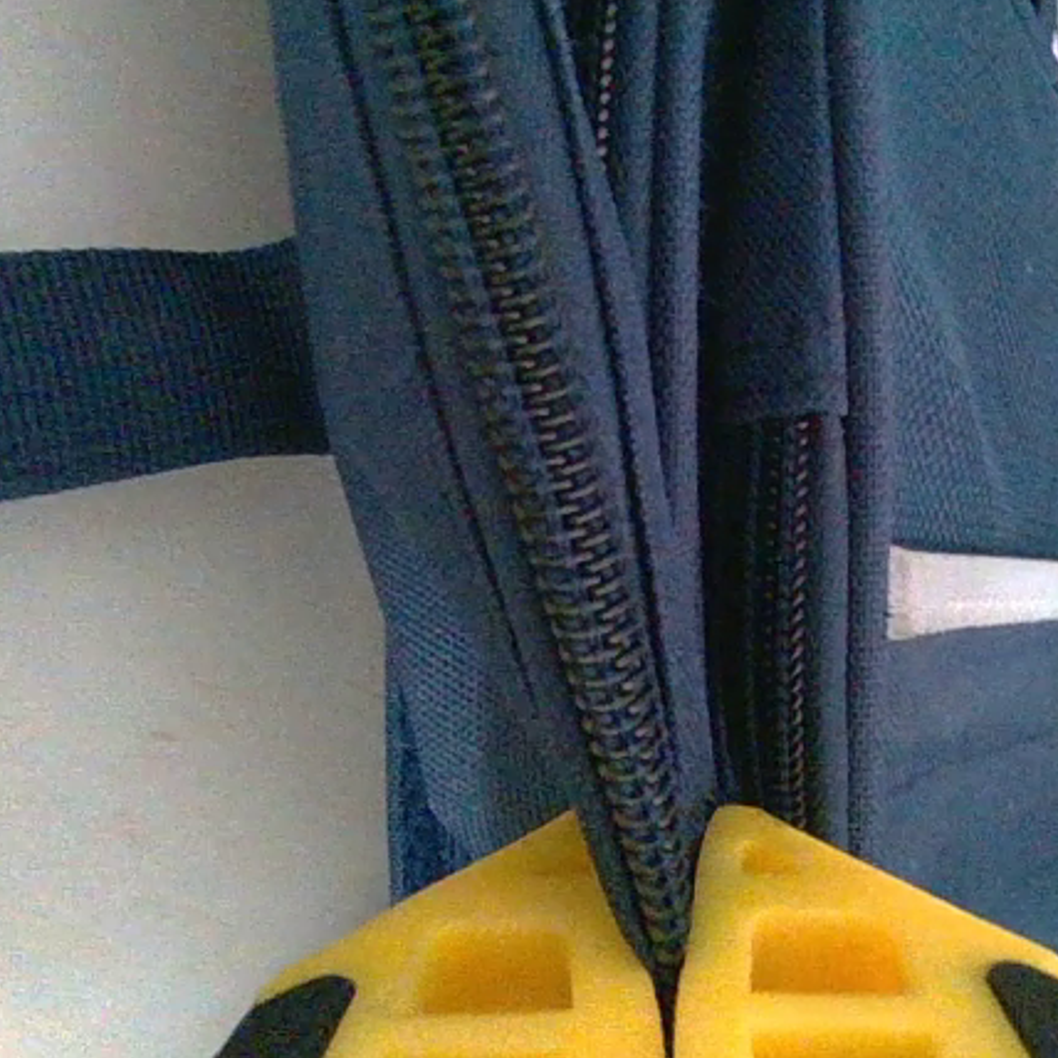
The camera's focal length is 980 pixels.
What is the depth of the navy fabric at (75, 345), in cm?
10.2
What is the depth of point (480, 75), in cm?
6.4
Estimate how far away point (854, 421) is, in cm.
10.9
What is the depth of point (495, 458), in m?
0.070
